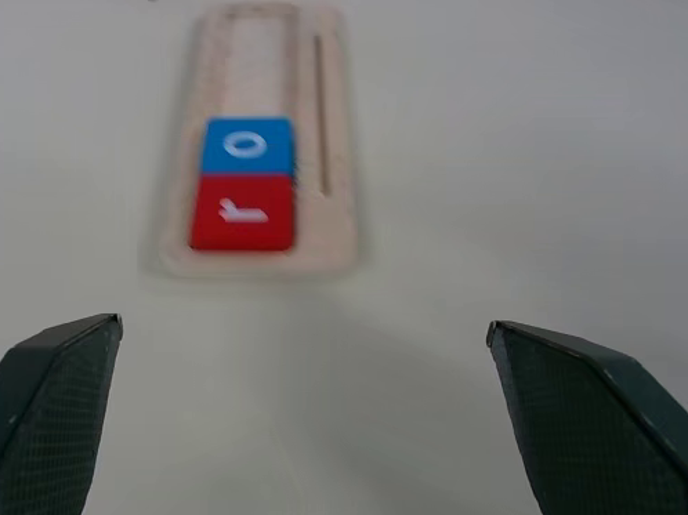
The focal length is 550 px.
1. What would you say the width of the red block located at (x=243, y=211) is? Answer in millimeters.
32 mm
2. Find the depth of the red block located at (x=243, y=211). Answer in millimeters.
176 mm
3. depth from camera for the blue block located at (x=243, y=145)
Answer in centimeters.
19.2 cm
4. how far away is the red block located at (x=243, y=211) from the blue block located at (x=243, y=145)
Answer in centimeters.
3.1 cm
